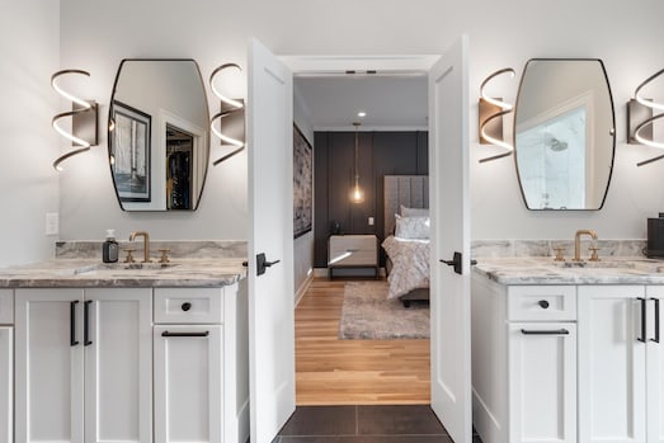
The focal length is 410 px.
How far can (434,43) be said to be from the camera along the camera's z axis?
2.55 meters

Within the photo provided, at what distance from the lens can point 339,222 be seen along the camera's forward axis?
777 centimetres

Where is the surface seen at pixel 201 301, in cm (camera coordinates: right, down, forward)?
(-62, 38, 201)

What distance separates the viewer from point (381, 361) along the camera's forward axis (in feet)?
11.3

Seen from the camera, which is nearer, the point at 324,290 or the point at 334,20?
the point at 334,20

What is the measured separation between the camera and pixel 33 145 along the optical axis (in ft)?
8.29

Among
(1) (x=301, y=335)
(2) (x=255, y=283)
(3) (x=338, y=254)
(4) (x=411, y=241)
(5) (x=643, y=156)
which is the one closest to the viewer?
(2) (x=255, y=283)

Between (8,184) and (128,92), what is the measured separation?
2.76ft

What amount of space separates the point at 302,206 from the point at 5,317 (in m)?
4.43

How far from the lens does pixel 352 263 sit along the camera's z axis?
24.0ft

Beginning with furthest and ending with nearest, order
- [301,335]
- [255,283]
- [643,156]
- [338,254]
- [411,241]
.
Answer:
[338,254] > [411,241] > [301,335] > [643,156] > [255,283]

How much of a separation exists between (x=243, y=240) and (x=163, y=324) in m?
0.78

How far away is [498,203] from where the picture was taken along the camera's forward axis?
2.57 m

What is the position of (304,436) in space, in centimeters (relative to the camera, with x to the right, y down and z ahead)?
(-15, 122, 240)

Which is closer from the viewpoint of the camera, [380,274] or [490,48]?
[490,48]

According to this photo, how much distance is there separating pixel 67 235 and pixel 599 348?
309cm

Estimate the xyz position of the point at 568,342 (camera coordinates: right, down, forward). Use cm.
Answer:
(111, 57, 190)

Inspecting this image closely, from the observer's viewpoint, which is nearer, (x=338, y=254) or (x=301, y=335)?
(x=301, y=335)

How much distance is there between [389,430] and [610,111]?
238cm

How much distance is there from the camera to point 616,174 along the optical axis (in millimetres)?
2521

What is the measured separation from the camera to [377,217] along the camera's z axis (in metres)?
7.72

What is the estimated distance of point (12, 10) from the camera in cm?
234

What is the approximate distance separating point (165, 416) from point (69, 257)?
1.32 meters
